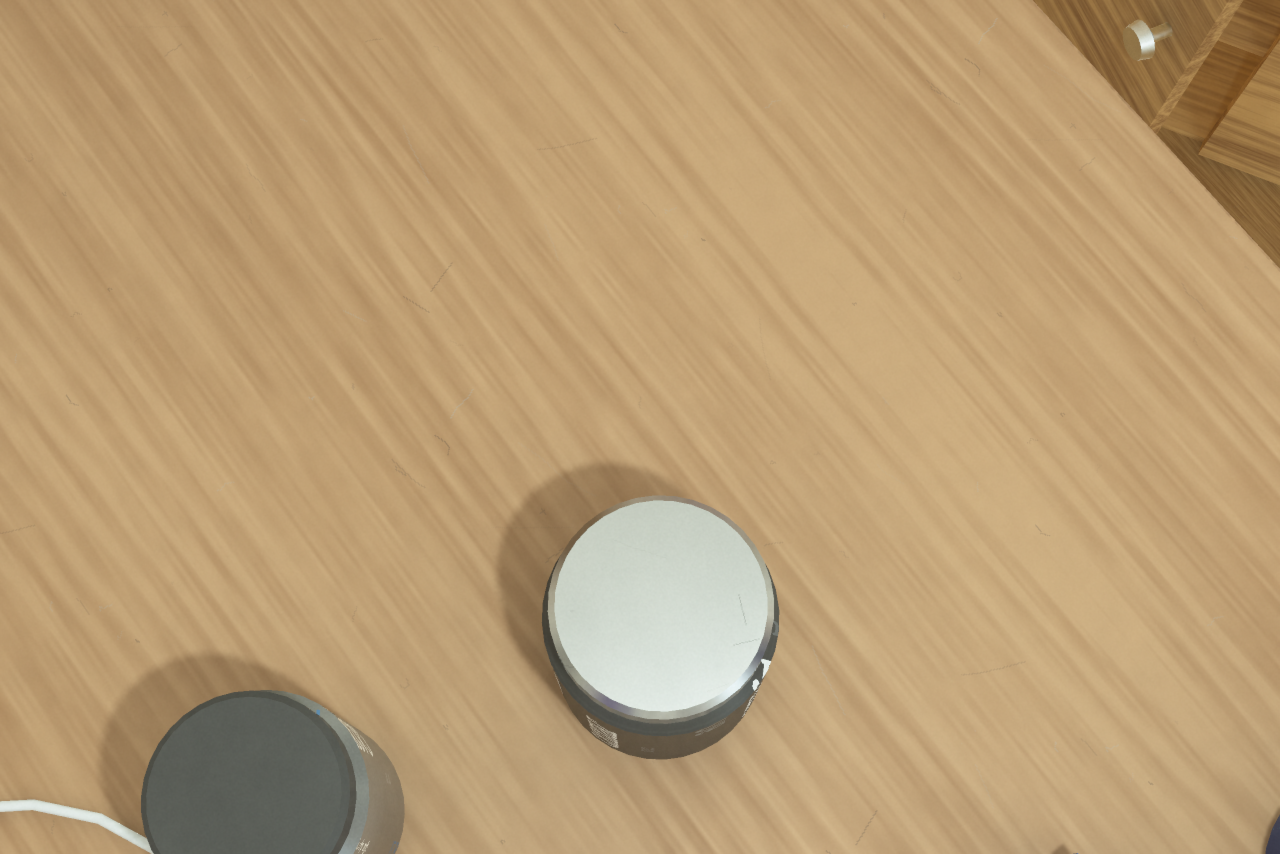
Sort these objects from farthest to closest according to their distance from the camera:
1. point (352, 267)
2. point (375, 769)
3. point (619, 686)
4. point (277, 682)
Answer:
point (352, 267) > point (277, 682) > point (375, 769) > point (619, 686)

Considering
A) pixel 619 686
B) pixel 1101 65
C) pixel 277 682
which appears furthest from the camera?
pixel 1101 65

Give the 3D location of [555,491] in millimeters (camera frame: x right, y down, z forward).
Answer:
(-30, 23, 597)

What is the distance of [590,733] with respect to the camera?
1.881 feet

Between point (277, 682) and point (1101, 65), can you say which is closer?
point (277, 682)

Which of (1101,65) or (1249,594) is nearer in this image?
(1249,594)

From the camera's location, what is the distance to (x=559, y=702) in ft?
1.89

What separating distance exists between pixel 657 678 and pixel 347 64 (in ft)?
0.95

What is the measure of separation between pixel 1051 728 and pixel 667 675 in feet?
0.54

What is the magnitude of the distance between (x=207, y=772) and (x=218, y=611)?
0.395 feet

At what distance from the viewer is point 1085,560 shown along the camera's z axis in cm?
58.9

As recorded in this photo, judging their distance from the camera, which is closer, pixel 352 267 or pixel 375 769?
pixel 375 769

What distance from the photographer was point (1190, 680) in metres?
0.58

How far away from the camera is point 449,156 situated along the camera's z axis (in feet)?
2.07

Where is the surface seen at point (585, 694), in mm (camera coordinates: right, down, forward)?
(-16, 77, 493)

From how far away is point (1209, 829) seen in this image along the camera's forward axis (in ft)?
1.85

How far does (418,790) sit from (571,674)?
0.12 meters

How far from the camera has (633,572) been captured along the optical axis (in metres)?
0.49

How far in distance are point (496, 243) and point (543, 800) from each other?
20.0 centimetres

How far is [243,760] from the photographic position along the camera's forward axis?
473 millimetres

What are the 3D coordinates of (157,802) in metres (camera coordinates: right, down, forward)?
(-0.133, 0.104, 0.470)

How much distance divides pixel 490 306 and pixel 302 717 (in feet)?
0.63

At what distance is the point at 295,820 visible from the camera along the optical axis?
0.47 metres
